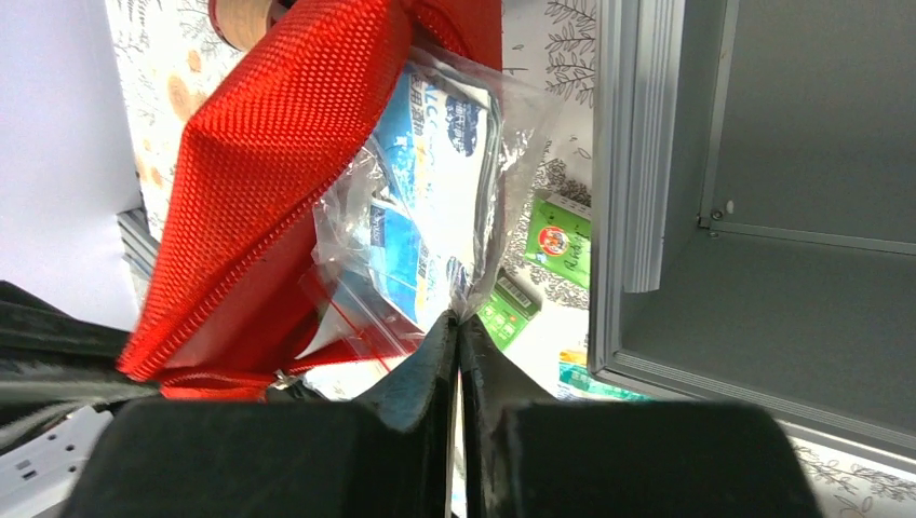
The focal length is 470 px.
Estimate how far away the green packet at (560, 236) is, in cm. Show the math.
Physical size: about 3.7 cm
Endpoints: (556, 272), (566, 199)
Size in pixels = sqrt((566 - 556)^2 + (272 - 199)^2) = 74 px
Distance = focal length * physical size / size in pixels = 470 * 3.7 / 74 = 23.5 cm
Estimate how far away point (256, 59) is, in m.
0.087
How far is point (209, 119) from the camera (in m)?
0.088
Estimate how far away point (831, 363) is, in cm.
11.2
